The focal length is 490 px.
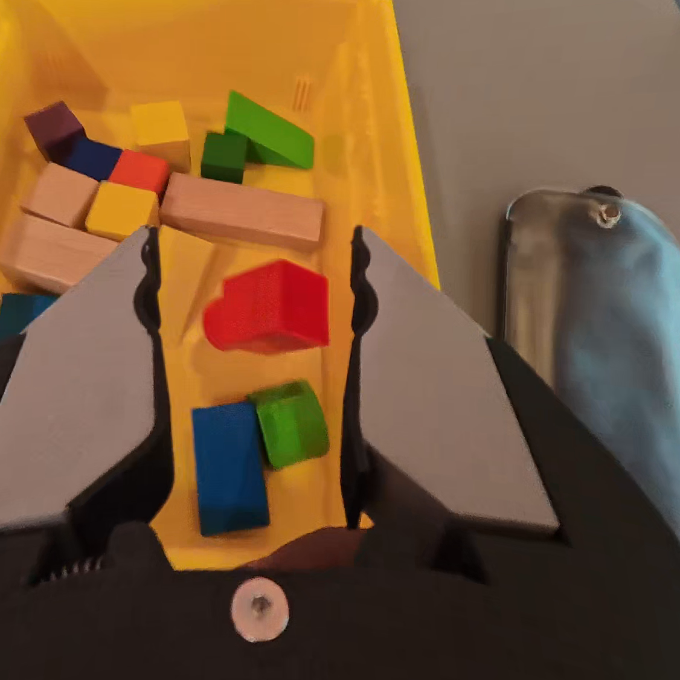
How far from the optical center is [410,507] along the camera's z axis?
7.2cm

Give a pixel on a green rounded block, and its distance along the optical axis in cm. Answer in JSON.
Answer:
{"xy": [293, 424], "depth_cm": 23.4}

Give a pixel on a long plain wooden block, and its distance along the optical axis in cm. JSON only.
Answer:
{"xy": [243, 210], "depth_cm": 26.2}

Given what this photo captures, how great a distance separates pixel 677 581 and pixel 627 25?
20.47 inches

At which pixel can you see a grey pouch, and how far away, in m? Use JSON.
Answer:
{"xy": [619, 354], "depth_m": 0.303}

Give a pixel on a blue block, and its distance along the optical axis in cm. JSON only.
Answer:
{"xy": [229, 467], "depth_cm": 21.7}

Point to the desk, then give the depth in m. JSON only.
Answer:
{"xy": [494, 84], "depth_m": 0.374}

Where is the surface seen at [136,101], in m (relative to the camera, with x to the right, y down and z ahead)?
(-0.136, -0.158, 0.285)

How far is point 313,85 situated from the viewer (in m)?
0.301

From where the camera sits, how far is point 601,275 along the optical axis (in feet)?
1.037

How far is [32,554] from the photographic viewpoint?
0.185ft

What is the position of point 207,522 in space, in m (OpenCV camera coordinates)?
(-0.058, 0.074, 0.208)

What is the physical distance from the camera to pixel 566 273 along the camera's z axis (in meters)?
0.312

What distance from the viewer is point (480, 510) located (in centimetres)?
7.1

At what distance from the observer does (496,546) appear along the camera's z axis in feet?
0.222

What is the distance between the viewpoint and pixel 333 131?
0.279 m

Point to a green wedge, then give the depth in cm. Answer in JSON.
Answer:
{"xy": [271, 131], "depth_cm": 28.3}
